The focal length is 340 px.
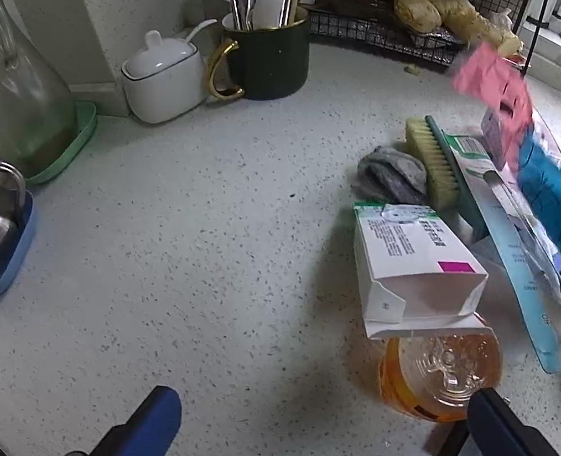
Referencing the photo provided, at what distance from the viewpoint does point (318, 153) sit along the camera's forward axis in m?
0.300

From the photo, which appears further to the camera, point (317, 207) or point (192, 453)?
point (317, 207)

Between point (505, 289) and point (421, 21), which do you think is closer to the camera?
point (505, 289)

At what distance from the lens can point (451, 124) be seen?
1.050 feet

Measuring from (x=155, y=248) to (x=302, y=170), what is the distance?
0.137 meters

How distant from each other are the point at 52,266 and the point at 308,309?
232 millimetres

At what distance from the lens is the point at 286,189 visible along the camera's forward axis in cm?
27.8

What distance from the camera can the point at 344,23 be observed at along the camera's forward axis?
37.4cm

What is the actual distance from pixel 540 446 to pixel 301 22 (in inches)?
13.61

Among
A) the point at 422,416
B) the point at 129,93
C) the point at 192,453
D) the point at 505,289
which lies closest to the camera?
the point at 422,416

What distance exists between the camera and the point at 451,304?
0.138 meters

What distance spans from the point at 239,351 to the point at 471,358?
14.0 centimetres

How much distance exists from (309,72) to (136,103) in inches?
7.91

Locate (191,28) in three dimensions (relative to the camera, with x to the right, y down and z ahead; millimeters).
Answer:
(-130, -284, 406)

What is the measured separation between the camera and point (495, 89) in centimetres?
19.8

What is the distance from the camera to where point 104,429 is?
179 mm

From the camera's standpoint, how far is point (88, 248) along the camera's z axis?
26.4 centimetres

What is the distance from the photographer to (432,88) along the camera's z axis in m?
0.360

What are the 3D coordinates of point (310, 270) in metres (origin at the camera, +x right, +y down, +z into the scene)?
(0.021, 0.030, 0.236)

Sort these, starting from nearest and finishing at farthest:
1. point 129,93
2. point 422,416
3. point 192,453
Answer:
point 422,416 → point 192,453 → point 129,93

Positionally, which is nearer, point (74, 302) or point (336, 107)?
point (74, 302)

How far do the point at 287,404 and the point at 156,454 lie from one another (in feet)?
0.398

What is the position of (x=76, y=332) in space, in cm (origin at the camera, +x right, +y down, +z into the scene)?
(-16.2, 7.2, 22.1)
